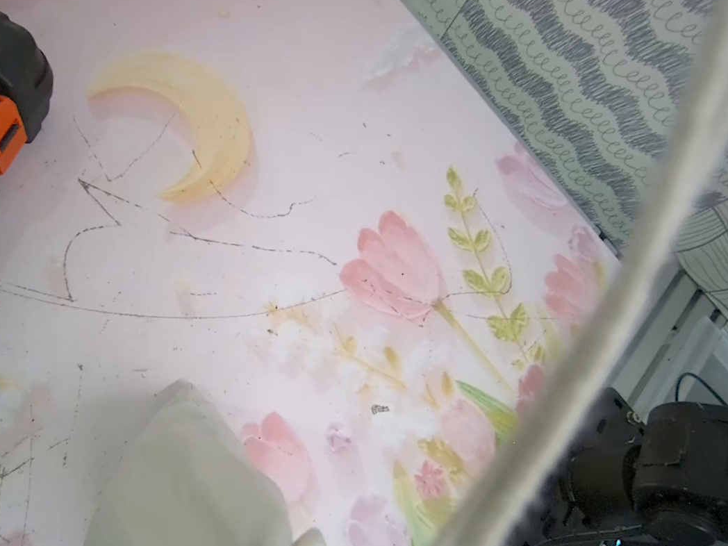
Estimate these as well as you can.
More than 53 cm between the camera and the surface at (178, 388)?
no
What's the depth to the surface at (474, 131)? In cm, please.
59.6 cm
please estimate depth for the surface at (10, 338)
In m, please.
0.297 m
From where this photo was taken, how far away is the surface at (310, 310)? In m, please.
0.417 m
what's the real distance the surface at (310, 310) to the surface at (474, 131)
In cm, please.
30.7 cm
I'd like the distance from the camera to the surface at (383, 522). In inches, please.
14.9 in
